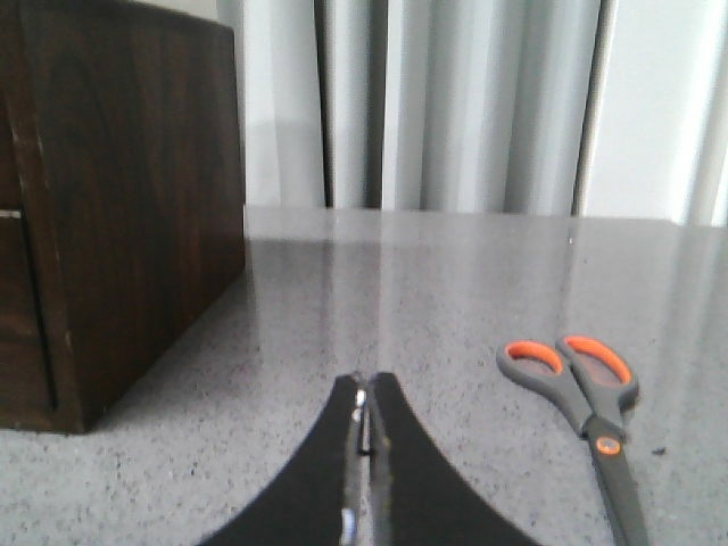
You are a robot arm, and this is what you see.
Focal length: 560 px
fingertips to the scissors near [586, 403] along approach axis: 15.6 cm
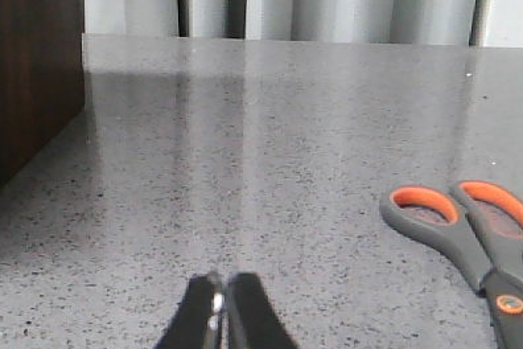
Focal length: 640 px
fingertips to the scissors near [478, 250] along approach axis: 16.7 cm
